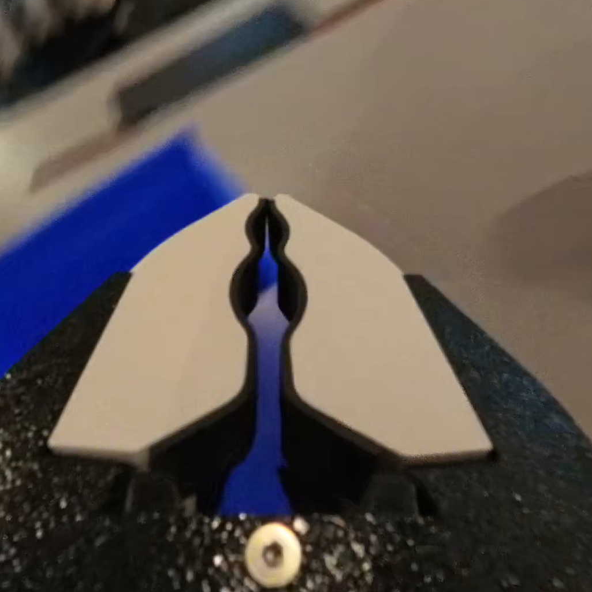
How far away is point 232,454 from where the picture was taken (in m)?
0.078

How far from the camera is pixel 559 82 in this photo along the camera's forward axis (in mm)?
360

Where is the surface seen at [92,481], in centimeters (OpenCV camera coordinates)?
(-2.7, 2.3, 6.3)

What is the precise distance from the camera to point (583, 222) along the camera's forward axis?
305mm

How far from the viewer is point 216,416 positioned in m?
0.071

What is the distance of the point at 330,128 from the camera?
0.405 m

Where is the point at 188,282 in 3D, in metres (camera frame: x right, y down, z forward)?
(-0.022, -0.004, 0.093)

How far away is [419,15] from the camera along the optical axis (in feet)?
1.464

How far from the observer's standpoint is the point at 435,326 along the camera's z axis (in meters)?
0.087

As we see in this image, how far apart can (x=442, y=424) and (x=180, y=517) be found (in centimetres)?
3.8

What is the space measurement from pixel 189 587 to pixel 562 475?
1.94 inches

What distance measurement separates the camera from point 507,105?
362mm

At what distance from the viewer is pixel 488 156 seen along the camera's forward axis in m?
0.346

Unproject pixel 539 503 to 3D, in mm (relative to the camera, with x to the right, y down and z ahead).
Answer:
(30, 25, 65)
